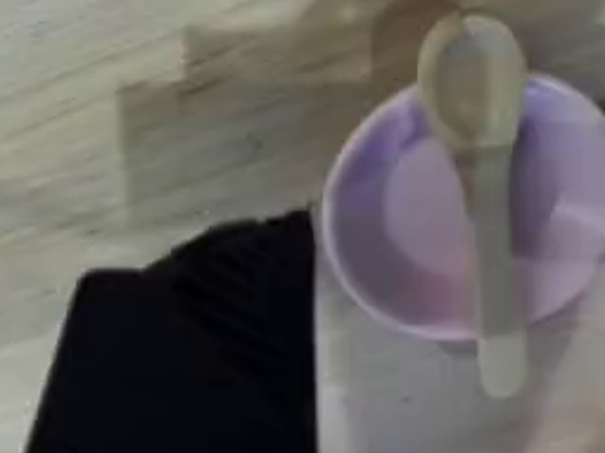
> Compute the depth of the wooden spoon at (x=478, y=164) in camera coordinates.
0.208 m
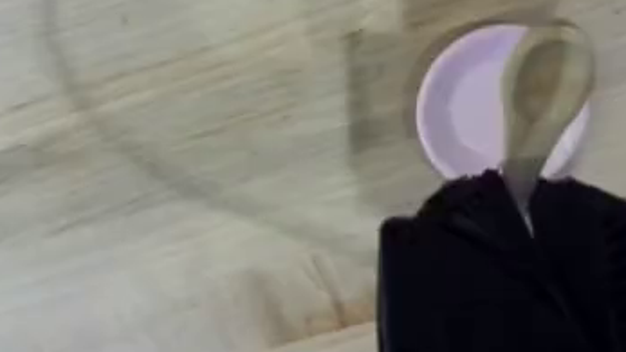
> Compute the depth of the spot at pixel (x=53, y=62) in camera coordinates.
0.302 m
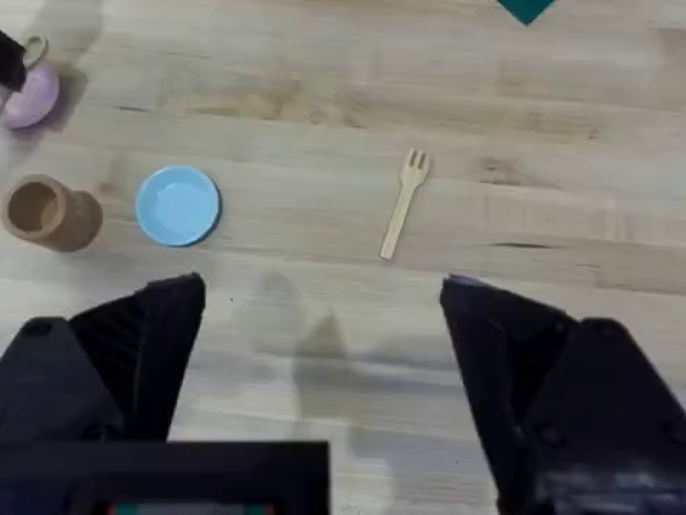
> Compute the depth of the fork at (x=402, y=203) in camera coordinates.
0.495 m
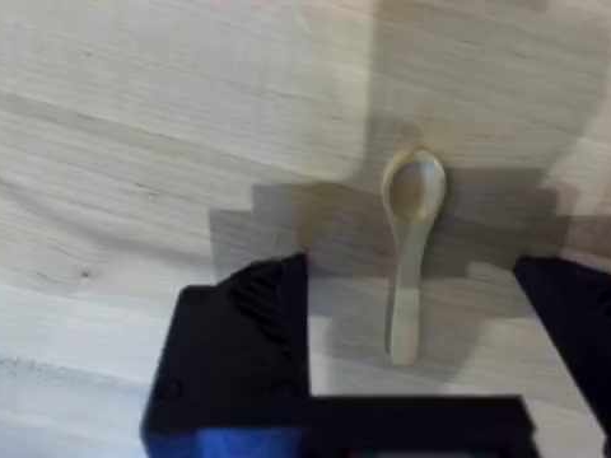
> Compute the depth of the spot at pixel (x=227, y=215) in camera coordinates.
0.193 m
